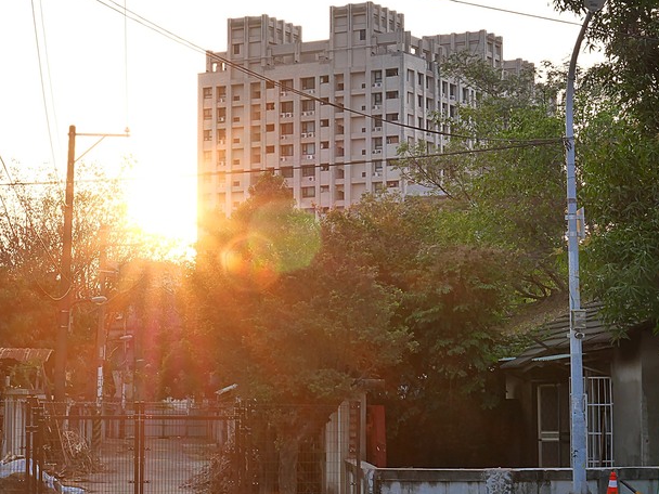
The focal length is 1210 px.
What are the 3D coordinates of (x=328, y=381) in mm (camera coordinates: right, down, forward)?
(-10, 2367, 21258)

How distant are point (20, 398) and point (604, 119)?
22.1 metres

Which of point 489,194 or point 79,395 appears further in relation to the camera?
point 79,395

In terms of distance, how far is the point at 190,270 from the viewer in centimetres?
2421

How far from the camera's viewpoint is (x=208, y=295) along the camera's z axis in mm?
22400

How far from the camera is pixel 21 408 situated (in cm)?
3568

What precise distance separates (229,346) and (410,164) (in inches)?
1614

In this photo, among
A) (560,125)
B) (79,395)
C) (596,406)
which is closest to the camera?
(596,406)

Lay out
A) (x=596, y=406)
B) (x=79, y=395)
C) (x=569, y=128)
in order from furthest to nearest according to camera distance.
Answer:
(x=79, y=395)
(x=596, y=406)
(x=569, y=128)

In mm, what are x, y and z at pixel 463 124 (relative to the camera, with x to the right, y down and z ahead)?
(7376, -6779, 66906)

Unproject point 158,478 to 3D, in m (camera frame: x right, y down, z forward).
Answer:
(-5.13, 6.96, 36.40)

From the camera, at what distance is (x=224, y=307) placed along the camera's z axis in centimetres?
2217

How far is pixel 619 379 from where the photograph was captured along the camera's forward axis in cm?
2506

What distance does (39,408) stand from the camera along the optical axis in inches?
858

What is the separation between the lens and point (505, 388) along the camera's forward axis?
2790 cm

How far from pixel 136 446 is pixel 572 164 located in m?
9.25

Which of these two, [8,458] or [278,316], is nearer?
[278,316]

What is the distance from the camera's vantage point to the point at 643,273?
2224 centimetres

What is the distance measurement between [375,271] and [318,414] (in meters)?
3.23

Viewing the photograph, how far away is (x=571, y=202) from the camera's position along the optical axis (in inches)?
809

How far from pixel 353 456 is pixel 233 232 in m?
5.47

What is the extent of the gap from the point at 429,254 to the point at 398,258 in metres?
1.63
